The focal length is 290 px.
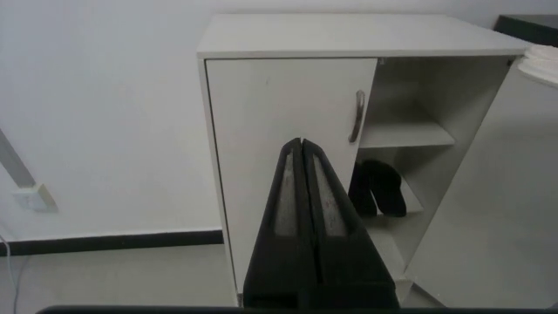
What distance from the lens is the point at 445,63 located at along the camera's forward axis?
562 mm

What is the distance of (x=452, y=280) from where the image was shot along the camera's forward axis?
630mm

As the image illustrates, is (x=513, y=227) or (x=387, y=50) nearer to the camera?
(x=387, y=50)

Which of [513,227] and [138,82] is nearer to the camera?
[513,227]

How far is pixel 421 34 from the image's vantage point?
41.8 centimetres

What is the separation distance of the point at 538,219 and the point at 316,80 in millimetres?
431

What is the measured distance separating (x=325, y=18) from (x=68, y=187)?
0.736m

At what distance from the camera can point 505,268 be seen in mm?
535

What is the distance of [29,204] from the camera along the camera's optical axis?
73.3 centimetres

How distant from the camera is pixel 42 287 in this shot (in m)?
0.803

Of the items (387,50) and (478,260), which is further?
(478,260)

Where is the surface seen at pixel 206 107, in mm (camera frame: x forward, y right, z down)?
(362, -91, -66)

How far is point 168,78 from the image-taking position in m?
0.594

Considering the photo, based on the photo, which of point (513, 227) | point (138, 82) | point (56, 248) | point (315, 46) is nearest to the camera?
point (315, 46)

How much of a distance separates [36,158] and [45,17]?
336 millimetres

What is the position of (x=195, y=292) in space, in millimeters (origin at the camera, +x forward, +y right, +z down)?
(796, -230, 367)

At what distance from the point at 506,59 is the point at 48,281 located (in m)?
1.171

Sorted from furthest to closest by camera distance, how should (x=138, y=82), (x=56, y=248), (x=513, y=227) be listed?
1. (x=56, y=248)
2. (x=138, y=82)
3. (x=513, y=227)

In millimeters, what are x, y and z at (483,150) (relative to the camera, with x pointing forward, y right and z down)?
(469, 335, -16)

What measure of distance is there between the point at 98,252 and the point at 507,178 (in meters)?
1.036

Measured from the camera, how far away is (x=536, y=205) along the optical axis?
45.5 centimetres

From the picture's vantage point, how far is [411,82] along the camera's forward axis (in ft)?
2.161

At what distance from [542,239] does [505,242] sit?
5.3cm
